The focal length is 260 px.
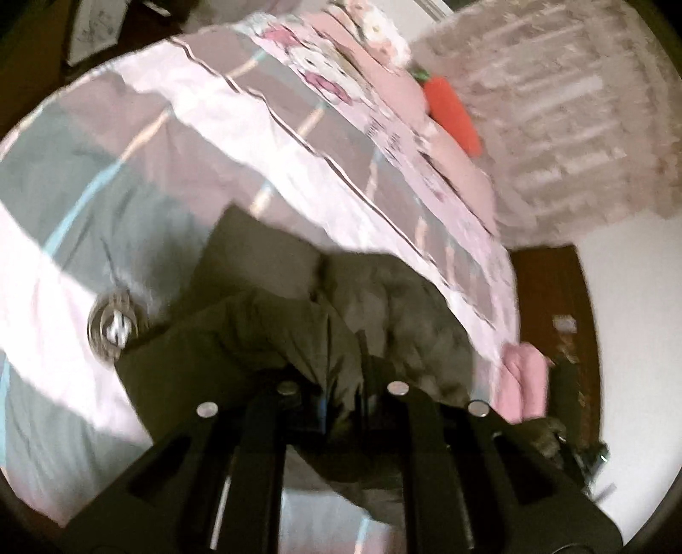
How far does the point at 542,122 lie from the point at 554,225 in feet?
2.518

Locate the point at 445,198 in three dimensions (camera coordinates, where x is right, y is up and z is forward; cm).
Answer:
(38.7, 26.9, 89.2)

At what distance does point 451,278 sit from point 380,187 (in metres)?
0.348

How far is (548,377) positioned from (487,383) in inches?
14.53

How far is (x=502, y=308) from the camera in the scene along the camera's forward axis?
1109 mm

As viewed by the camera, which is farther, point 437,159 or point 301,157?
point 437,159

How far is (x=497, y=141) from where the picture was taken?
1.129m

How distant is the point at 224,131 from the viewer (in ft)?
1.068

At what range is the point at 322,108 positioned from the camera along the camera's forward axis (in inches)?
20.34

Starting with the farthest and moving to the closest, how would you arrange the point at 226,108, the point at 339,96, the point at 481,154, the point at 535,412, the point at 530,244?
the point at 530,244
the point at 481,154
the point at 535,412
the point at 339,96
the point at 226,108

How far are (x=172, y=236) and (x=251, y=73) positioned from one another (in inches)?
15.13

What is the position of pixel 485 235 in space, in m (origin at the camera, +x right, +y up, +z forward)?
(0.739, 0.181, 1.191)

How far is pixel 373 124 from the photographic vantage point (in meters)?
0.670

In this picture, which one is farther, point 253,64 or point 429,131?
point 429,131

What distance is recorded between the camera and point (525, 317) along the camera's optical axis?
1374 millimetres

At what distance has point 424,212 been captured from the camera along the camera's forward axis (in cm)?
71.2

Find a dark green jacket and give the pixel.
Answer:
(273, 333)

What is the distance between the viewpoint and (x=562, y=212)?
1255mm
